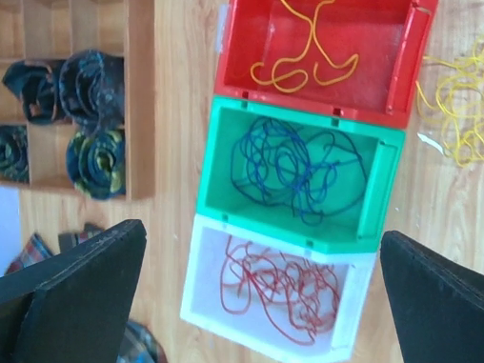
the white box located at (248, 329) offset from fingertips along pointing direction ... 7 centimetres
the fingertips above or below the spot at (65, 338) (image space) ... Above
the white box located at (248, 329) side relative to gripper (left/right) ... Left
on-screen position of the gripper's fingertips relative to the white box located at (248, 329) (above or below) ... Above
